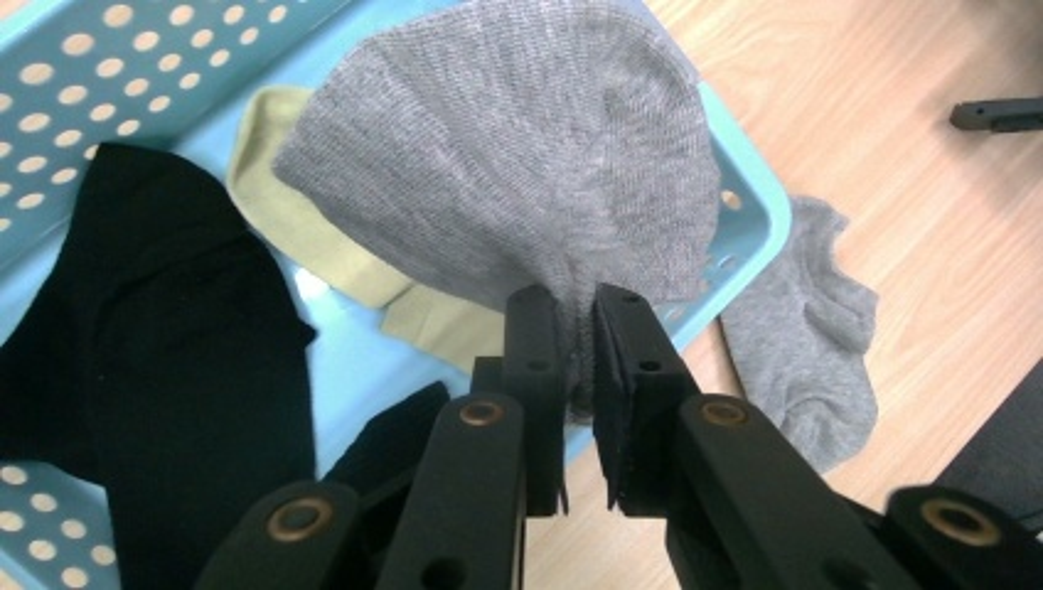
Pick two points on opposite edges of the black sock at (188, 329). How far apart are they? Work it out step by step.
True span ≈ 11.5 cm
Endpoints: (50, 460), (268, 254)
Apparent span = √((268 − 50)² + (460 − 254)²) = 300 px
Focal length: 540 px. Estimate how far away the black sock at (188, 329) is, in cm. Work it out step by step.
Depth = focal length × true span / apparent span = 540 × 11.5 / 300 = 20.7 cm
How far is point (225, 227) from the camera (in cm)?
22.4
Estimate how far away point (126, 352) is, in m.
0.22
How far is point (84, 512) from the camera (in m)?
0.22
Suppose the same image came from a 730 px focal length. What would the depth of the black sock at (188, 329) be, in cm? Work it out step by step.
Depth = focal length × true span / apparent span = 730 × 11.5 / 300 = 28.0 cm
